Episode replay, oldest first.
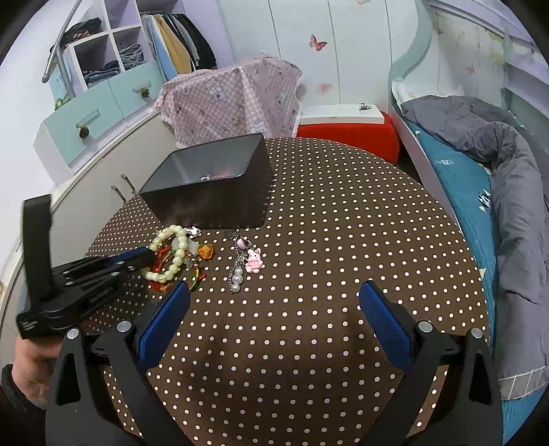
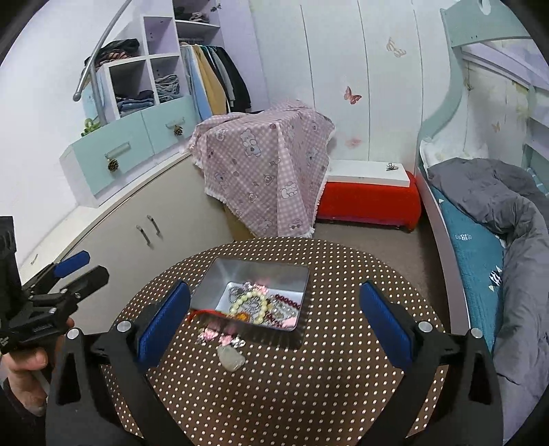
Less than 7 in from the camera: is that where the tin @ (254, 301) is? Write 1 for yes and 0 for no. 0
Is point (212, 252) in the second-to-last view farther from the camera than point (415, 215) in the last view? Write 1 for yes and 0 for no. 0
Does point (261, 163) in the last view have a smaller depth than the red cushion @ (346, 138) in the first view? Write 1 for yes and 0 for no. 1
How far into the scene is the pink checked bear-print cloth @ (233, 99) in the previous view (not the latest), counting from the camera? 31.8 in
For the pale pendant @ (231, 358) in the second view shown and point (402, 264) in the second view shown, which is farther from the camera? Point (402, 264) in the second view shown
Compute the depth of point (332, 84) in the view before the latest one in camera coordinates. 48.8 in
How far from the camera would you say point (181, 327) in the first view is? 6.4 in
